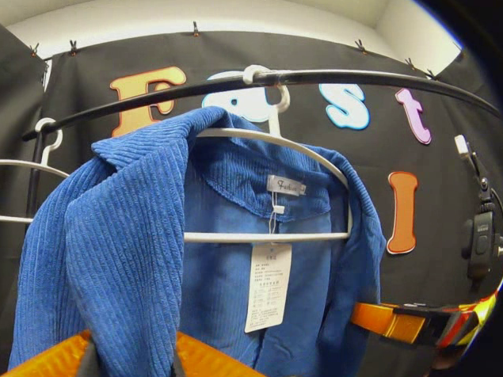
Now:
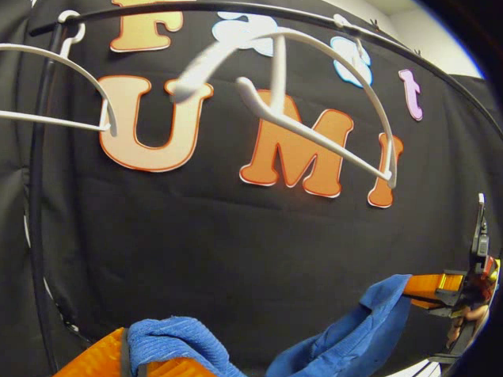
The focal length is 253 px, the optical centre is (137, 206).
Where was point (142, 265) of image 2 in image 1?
hidden
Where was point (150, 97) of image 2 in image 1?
hidden
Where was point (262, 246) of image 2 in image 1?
hidden
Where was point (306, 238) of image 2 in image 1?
hidden
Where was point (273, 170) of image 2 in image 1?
hidden
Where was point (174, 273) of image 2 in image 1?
hidden
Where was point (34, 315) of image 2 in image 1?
out of view
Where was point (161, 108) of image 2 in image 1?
hidden
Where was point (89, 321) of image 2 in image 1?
out of view
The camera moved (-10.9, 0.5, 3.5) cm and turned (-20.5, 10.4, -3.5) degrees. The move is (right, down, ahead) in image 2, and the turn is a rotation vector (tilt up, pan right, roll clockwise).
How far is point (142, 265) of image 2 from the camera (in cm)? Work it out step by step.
In image 1: hidden, so can't triangulate
Estimated depth: about 86.0 cm
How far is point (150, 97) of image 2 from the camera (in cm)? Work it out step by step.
In image 1: hidden, so can't triangulate
Estimated depth: about 66.4 cm
